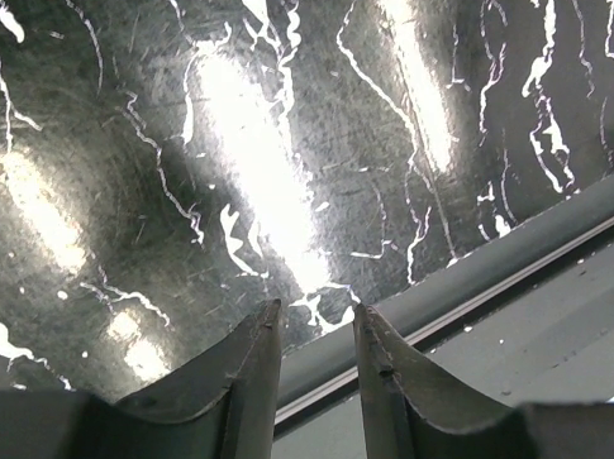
Q1. How far off is point (319, 238) from whoever took this picture? In millimeters, please.
A1. 242 mm

Q2. Estimate the camera's range to point (591, 385). In millimeters, please.
A2. 326 mm

Q3. Camera distance of point (329, 129)? In millimeters, please.
A3. 229 mm

Q4. As seen in the photo, which lies farther from the camera: point (210, 325) or point (608, 296)?
A4. point (608, 296)

Q5. Distance from camera to point (394, 119): does it exceed 100 mm?
A5. yes

Q6. What depth does the camera see point (438, 58) at? In millimeters, please.
A6. 236 mm

Q7. Estimate the true distance between point (329, 129) and point (394, 119). In millimeters, please.
A7. 33 mm

